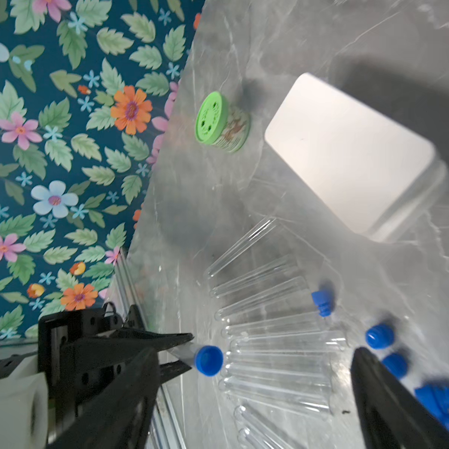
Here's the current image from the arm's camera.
<question>I'd like to know the width of the blue stopper at 209,356. Report lengths in cm. Round it.</question>
<answer>I'd put it at 2 cm.</answer>
<question>From where this photo was taken, how far away is the test tube at 324,340? Report lengths in cm. Round it.</question>
<answer>The depth is 23 cm.</answer>
<question>How far is it from the blue stopper at 209,356 over to the test tube at 324,340? Report lengths in cm. Round it.</question>
<answer>Best guess: 11 cm.</answer>
<question>What's the depth of the blue stopper at 209,356 in this frame? Report lengths in cm. Round it.</question>
<answer>It's roughly 16 cm from the lens.</answer>
